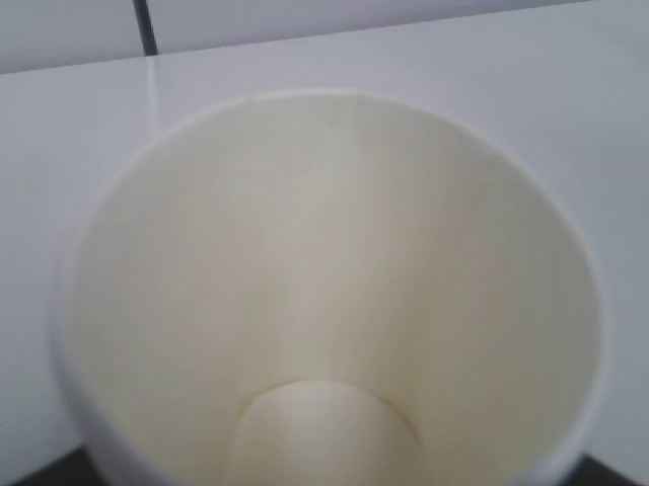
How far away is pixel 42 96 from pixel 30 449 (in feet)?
0.70

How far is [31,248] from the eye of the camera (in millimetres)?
177

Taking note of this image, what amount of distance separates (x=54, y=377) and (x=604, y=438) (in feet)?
0.47

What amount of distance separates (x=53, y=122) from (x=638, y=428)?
0.27 metres

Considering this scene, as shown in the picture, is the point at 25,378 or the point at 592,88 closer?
the point at 25,378

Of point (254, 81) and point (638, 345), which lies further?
point (254, 81)

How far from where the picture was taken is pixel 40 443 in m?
0.12

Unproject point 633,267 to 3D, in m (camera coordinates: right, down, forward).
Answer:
(0.105, 0.014, 0.172)

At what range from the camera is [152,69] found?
11.97 inches

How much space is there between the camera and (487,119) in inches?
10.02

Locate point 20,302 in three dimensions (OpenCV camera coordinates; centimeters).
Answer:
(-9.5, 2.4, 15.8)

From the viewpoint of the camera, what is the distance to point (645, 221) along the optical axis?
19.1 centimetres

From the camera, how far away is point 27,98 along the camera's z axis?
27.2 cm

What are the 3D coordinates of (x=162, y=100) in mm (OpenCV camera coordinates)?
(-87, -68, 271)

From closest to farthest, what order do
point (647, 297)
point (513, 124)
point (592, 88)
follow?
1. point (647, 297)
2. point (513, 124)
3. point (592, 88)

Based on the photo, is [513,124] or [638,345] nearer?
[638,345]

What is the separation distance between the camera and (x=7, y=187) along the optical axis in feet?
0.68

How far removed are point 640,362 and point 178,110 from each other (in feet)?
0.74

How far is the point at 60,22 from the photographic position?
0.999 feet

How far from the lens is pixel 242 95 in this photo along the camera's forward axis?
0.28 metres

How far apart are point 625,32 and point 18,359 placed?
15.99 inches

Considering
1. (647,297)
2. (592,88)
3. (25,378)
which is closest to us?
(25,378)

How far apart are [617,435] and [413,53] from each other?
26.0 centimetres
